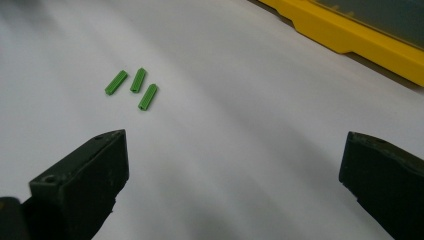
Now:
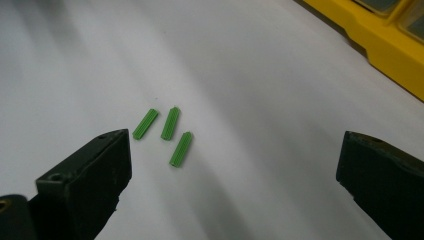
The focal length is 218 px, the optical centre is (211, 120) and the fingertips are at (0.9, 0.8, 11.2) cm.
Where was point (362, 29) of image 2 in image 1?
[285, 4]
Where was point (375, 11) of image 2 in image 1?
out of view
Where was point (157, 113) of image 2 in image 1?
[126, 74]
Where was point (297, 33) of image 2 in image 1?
[240, 15]
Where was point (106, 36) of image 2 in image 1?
[80, 24]
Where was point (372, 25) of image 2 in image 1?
[292, 0]
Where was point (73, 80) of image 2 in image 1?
[49, 57]
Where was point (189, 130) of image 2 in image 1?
[154, 83]
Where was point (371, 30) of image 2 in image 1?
[291, 3]
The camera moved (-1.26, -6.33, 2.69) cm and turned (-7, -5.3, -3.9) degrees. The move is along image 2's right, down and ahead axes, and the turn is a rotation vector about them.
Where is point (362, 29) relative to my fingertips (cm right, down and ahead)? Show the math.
Same point in image 1: (285, 4)
Lens distortion: small
Without the rotation = (285, 4) rotated by (7, 5.3, 3.9) degrees = (325, -32)
Shift in y = -32 - 29 = -61 px
Pixels from centre = -32 - 120 = -152 px
Depth = (focal length · move down - pixels from centre · move ahead) / shift = (218 · (-6.33) - (-152) · 2.69) / (-61) = (-1379.94 - (-408.88)) / (-61) = -971.06 / (-61) = 15.9 cm
Right of the camera ≈ 11.2 cm
Down from the camera ≈ -6.7 cm
From the fingertips = (right, down, depth) - fingertips = (11.2, -6.7, 15.9) - (0.9, 0.8, 11.2) = (10.3, -7.5, 4.7) cm
Between the fingers? no
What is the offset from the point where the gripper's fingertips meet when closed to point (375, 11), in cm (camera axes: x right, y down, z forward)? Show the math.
Same point in image 1: out of view, so can't triangulate
Estimated depth ≈ 15.8 cm
Right of the camera ≈ 12.1 cm
Down from the camera ≈ -8.0 cm
From the fingertips = (right, down, depth) - fingertips = (12.1, -8.0, 15.8) - (0.9, 0.8, 11.2) = (11.2, -8.8, 4.6) cm
Between the fingers? no
